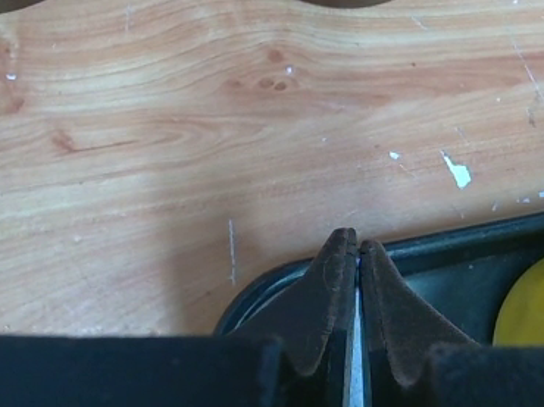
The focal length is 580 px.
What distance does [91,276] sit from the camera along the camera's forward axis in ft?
0.652

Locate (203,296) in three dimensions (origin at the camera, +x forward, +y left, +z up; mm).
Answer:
(204, 23, -32)

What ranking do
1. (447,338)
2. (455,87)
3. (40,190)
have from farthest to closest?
(455,87) > (40,190) > (447,338)

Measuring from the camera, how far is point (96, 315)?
198 millimetres

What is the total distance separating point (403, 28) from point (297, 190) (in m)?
0.078

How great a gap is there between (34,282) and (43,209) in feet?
0.077

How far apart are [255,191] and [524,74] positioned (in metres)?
0.124

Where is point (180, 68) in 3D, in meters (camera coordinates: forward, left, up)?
(0.207, 0.032, 0.048)

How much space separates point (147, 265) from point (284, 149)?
0.062 metres

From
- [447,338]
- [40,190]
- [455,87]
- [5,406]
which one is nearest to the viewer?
[5,406]

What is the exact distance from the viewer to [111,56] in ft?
0.668

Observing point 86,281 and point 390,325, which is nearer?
point 390,325

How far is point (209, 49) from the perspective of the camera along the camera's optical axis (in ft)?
0.685

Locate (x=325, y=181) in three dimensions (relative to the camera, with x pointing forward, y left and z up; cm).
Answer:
(21.3, -2.0, 0.8)

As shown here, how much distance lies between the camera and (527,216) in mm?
211

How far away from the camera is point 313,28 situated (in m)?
0.215

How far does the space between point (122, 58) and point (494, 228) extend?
14.6 cm

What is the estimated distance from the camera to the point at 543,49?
0.230 metres

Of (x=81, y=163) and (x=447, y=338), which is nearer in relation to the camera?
(x=447, y=338)

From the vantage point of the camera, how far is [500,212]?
0.223 meters

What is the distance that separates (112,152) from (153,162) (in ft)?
0.045

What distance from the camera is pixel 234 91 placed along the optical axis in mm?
209

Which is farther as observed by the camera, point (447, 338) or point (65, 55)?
point (65, 55)
